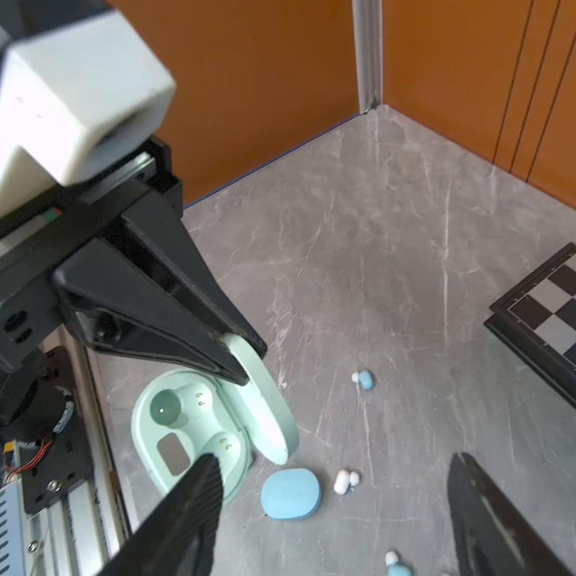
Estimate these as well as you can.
Question: Give me a length estimate for the closed blue case. Round it.
Answer: 6 cm

Question: which is deeper the pale blue bud or the closed blue case
Answer: The pale blue bud

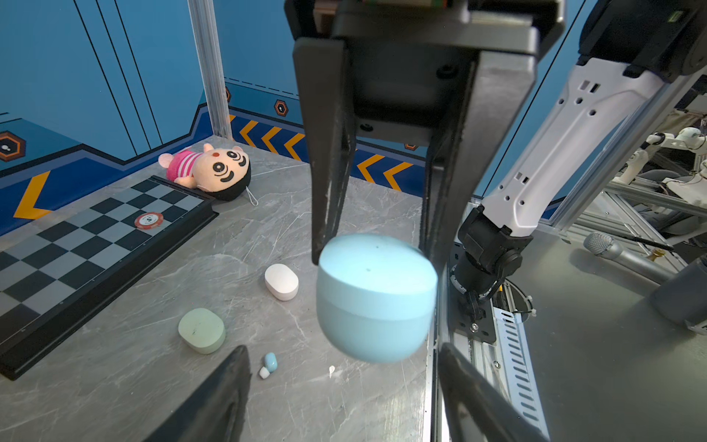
Question: Give me a length estimate for the pale green oval case seen at column 201, row 330. Round it.
Answer: 6 cm

Question: which is deeper the white oval case seen at column 282, row 282 or the pale green oval case seen at column 201, row 330
Answer: The white oval case

